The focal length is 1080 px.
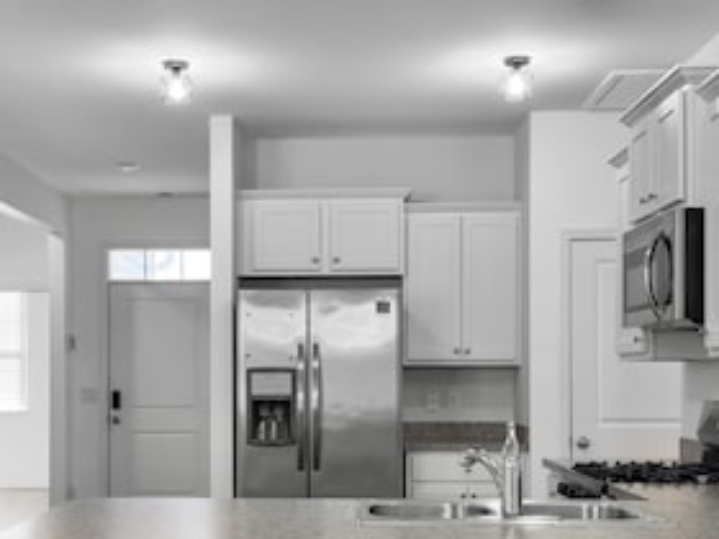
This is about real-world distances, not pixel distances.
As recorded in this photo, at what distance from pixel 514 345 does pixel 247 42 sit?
238 centimetres

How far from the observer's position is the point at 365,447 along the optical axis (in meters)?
5.58

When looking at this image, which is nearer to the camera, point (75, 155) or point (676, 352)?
point (676, 352)

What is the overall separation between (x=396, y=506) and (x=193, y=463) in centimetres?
577

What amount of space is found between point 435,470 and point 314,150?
203 centimetres

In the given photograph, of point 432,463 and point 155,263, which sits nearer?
point 432,463

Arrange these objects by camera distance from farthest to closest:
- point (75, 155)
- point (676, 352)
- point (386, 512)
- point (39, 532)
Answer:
point (75, 155) > point (676, 352) > point (386, 512) > point (39, 532)

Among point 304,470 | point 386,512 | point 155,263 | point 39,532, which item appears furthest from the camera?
point 155,263

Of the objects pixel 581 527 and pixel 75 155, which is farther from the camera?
pixel 75 155

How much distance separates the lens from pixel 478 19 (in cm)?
441

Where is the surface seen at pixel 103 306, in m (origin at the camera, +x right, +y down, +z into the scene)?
(-2.08, 0.31, 8.72)

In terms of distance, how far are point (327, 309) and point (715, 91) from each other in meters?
2.61

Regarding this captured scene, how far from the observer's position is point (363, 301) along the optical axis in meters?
5.68

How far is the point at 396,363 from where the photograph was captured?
5.67m

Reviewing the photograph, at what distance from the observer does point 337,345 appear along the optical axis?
5645 mm

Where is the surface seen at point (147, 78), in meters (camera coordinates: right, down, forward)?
(-1.01, -0.90, 5.21)

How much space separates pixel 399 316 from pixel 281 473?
3.38ft

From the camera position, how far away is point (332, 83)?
209 inches

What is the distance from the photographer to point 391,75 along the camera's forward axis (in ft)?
17.0

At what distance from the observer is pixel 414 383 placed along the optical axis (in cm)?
632

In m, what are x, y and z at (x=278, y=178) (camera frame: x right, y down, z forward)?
(-0.49, -0.53, 6.51)

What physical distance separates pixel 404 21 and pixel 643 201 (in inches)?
46.5

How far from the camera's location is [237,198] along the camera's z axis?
6.02 m
